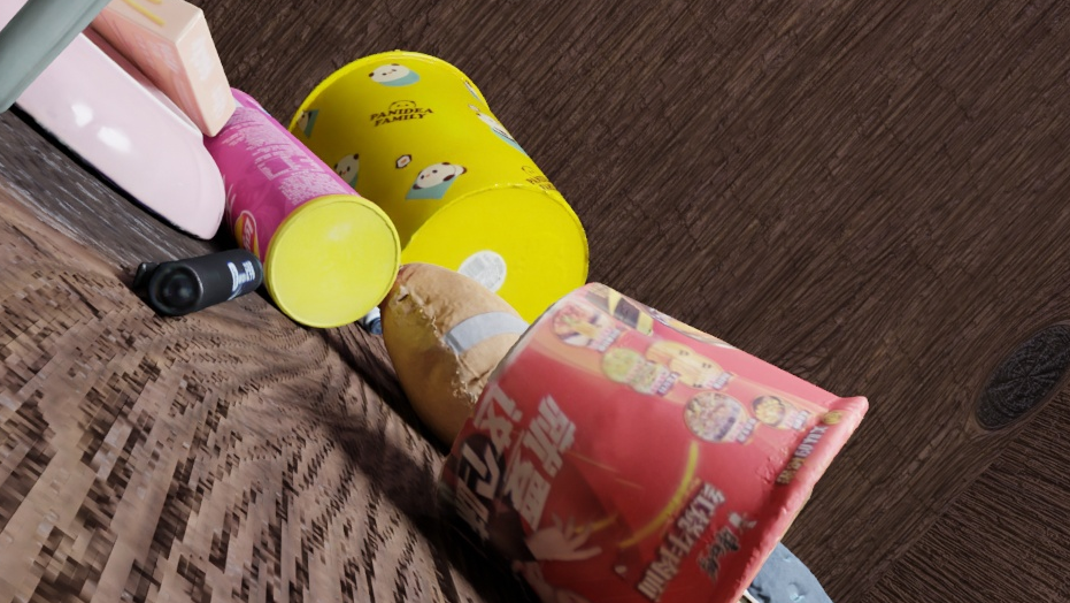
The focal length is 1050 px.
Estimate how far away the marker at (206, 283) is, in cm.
38.8
